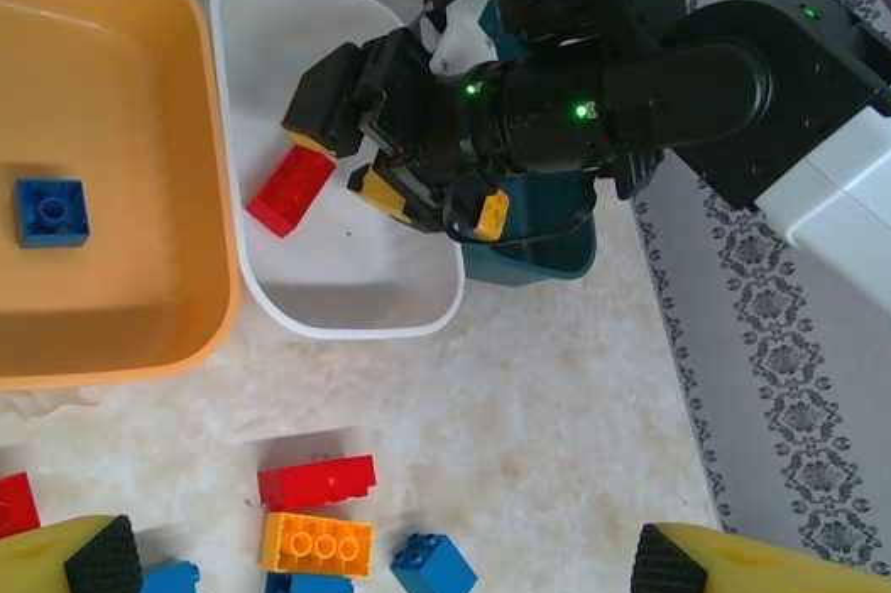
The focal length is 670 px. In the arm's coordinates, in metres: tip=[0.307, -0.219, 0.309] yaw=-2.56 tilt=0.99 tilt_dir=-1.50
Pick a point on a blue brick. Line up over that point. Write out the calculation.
Blue brick: at (431, 570)
Where the gripper would land: (14, 555)
Error right in the picture ≈ 0.229 m
Error up in the picture ≈ -0.005 m
Picture right, in the arm's axes = (cos(yaw), sin(yaw)) = (cos(-2.56), sin(-2.56)) = (-0.836, -0.549)
Picture up, in the arm's axes = (-sin(yaw), cos(yaw)) = (0.549, -0.836)
Move = error right × picture right + error up × picture up = 0.229 × (-0.836, -0.549) + (-0.005) × (0.549, -0.836) = (-0.194, -0.122) m
New position = tip + move = (0.307, -0.219) + (-0.194, -0.122) = (0.113, -0.341) m
Distance to move = √((-0.194)² + (-0.122)²) = 0.229 m
Lined up already (within 0.02 m)? 0.229 ≥ 0.02, so no
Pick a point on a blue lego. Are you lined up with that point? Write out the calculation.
Blue lego: at (51, 212)
Where the gripper would land: (14, 555)
Error right in the picture ≈ -0.017 m (measured in the arm's xy plane; from this camera angle, the point appears right of the landing spot)
Error up in the picture ≈ 0.170 m
Picture right, in the arm's axes = (cos(yaw), sin(yaw)) = (cos(-2.56), sin(-2.56)) = (-0.836, -0.549)
Picture up, in the arm's axes = (-sin(yaw), cos(yaw)) = (0.549, -0.836)
Move = error right × picture right + error up × picture up = -0.017 × (-0.836, -0.549) + 0.170 × (0.549, -0.836) = (0.108, -0.133) m
New position = tip + move = (0.307, -0.219) + (0.108, -0.133) = (0.415, -0.352) m
Distance to move = √(0.108² + (-0.133)²) = 0.171 m
Lined up (within 0.02 m)? 0.171 ≥ 0.02, so no
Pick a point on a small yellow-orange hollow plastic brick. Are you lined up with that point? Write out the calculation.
Small yellow-orange hollow plastic brick: at (303, 544)
Where the gripper would land: (14, 555)
Error right in the picture ≈ 0.146 m
Error up in the picture ≈ 0.008 m
Picture right, in the arm's axes = (cos(yaw), sin(yaw)) = (cos(-2.56), sin(-2.56)) = (-0.836, -0.549)
Picture up, in the arm's axes = (-sin(yaw), cos(yaw)) = (0.549, -0.836)
Move = error right × picture right + error up × picture up = 0.146 × (-0.836, -0.549) + 0.008 × (0.549, -0.836) = (-0.118, -0.087) m
New position = tip + move = (0.307, -0.219) + (-0.118, -0.087) = (0.189, -0.306) m
Distance to move = √((-0.118)² + (-0.087)²) = 0.147 m
Lined up (within 0.02 m)? 0.147 ≥ 0.02, so no
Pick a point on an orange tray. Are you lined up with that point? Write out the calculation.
Orange tray: at (29, 46)
Where the gripper would land: (14, 555)
Error right in the picture ≈ -0.046 m (measured in the arm's xy plane; from this camera angle, the point appears right of the landing spot)
Error up in the picture ≈ 0.273 m
Picture right, in the arm's axes = (cos(yaw), sin(yaw)) = (cos(-2.56), sin(-2.56)) = (-0.836, -0.549)
Picture up, in the arm's axes = (-sin(yaw), cos(yaw)) = (0.549, -0.836)
Move = error right × picture right + error up × picture up = -0.046 × (-0.836, -0.549) + 0.273 × (0.549, -0.836) = (0.188, -0.203) m
New position = tip + move = (0.307, -0.219) + (0.188, -0.203) = (0.495, -0.422) m
Distance to move = √(0.188² + (-0.203)²) = 0.277 m
Lined up (within 0.02 m)? 0.277 ≥ 0.02, so no
